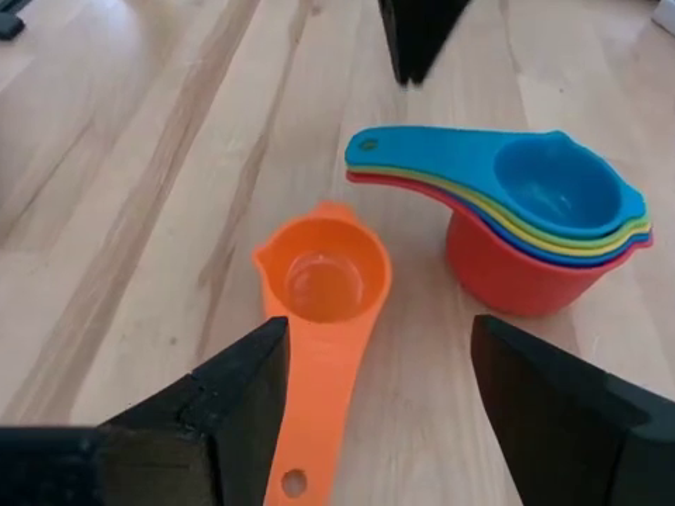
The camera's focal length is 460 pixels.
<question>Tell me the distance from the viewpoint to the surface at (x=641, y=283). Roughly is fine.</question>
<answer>About 26 centimetres from the camera.</answer>
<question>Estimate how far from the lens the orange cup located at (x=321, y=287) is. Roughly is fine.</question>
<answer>Its depth is about 23 centimetres.</answer>
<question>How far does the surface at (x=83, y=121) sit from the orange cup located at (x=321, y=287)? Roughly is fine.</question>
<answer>My estimate is 20 centimetres.</answer>
